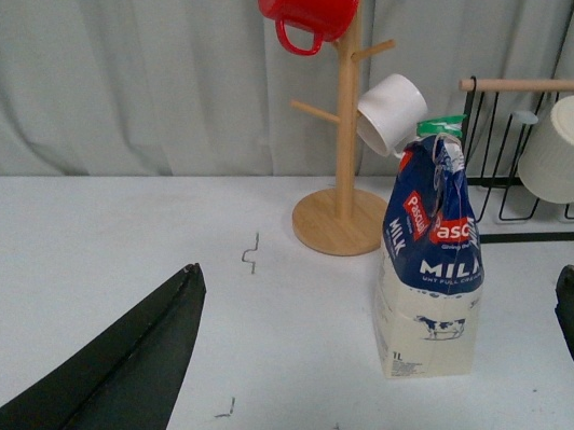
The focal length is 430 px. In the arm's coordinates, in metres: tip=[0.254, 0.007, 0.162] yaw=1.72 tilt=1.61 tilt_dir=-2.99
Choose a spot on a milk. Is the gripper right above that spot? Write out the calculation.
Milk: at (432, 269)
Going straight down, the gripper lands: below the image
Error right in the image ~ 0.060 m
Error up in the image ~ 0.141 m
Image right, in the arm's axes = (cos(yaw), sin(yaw)) = (cos(1.72), sin(1.72)) = (-0.149, 0.989)
Image up, in the arm's axes = (-sin(yaw), cos(yaw)) = (-0.989, -0.149)
Move = error right * image right + error up * image up = 0.060 * (-0.149, 0.989) + 0.141 * (-0.989, -0.149) = (-0.148, 0.038) m
Target = tip + move = (0.254, 0.007) + (-0.148, 0.038) = (0.106, 0.045) m
Length of the move = sqrt((-0.148)**2 + 0.038**2) = 0.153 m
Lined up (within 0.02 m)? 0.153 >= 0.02, so no
